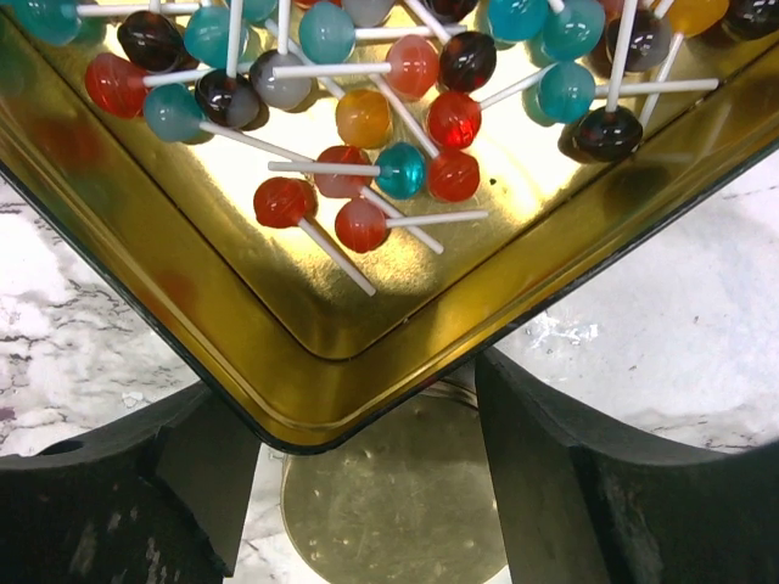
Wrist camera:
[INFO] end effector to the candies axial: 2.8 centimeters
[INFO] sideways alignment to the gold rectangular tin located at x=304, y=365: Left 2.0 centimeters
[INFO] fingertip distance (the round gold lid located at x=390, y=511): 5.0 centimeters
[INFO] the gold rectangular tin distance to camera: 13.8 centimeters
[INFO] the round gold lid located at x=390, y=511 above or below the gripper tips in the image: Below
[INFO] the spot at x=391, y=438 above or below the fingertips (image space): Below
